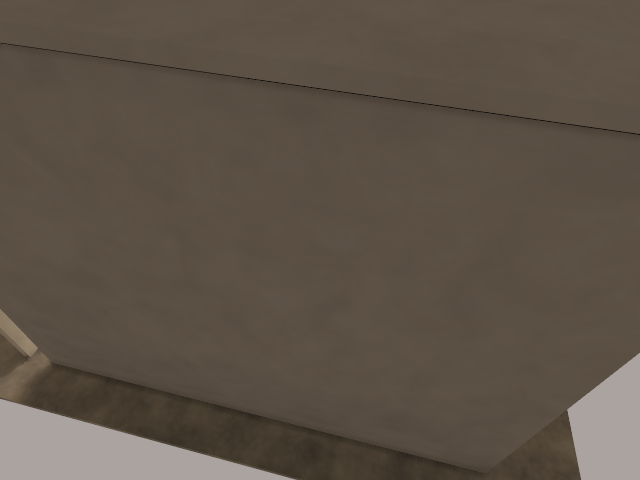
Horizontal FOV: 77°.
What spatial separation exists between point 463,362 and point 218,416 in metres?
1.890

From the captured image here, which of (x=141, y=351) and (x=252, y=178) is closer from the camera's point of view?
(x=252, y=178)

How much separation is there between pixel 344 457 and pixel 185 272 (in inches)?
70.94

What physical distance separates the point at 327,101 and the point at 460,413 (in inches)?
72.58

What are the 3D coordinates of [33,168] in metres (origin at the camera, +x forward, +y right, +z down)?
(1.502, -1.078, -0.269)

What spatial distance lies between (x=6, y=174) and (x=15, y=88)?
0.472 m

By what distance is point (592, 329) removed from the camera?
1.434 m

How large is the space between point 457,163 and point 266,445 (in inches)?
95.90

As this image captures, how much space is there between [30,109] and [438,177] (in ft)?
4.296

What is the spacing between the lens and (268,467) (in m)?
2.653

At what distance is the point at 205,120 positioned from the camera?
1.172 metres

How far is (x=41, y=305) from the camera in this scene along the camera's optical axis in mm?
2374

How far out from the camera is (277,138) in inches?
45.66

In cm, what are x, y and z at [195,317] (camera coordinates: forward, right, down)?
(204.6, -63.8, 39.7)

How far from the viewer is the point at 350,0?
1.280 m

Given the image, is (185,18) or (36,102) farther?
(36,102)

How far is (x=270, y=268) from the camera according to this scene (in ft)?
5.278

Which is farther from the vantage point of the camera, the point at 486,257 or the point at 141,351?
the point at 141,351

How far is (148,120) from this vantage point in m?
1.219

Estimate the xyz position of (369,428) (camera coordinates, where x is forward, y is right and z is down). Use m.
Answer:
(2.579, 0.320, 1.218)

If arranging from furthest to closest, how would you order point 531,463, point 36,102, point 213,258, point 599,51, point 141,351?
point 531,463
point 141,351
point 213,258
point 36,102
point 599,51

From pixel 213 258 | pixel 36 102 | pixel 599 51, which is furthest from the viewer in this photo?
pixel 213 258

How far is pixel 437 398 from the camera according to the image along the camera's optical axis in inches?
81.69
